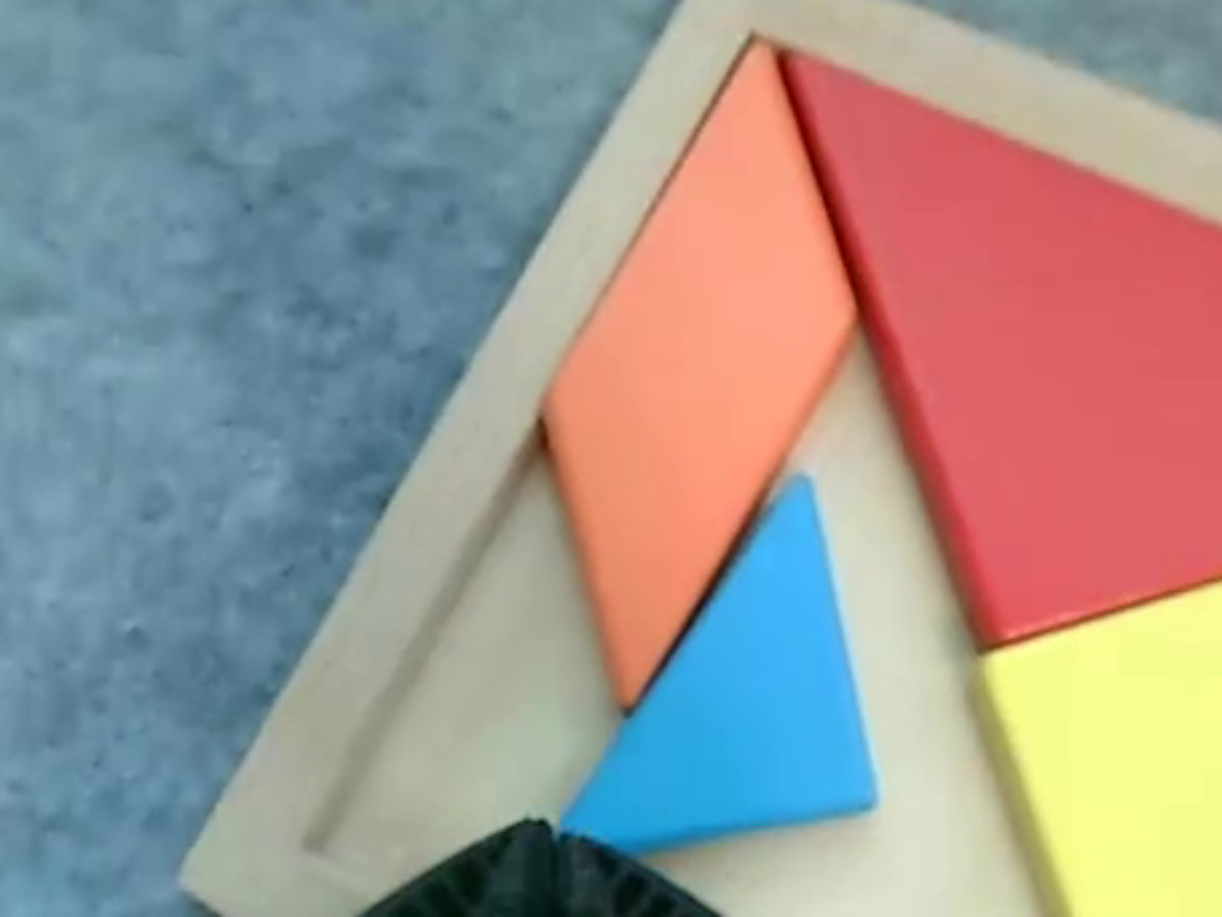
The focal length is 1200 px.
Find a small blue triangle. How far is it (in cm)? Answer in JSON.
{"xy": [751, 717], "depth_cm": 12.0}
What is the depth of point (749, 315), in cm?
12.8
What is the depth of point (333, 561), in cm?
13.8
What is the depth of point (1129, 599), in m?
0.12
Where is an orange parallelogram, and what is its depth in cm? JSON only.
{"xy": [698, 403], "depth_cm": 12.7}
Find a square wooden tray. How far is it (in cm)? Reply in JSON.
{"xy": [419, 687], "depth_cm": 13.2}
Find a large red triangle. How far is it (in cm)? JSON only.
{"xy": [1086, 365], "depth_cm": 12.2}
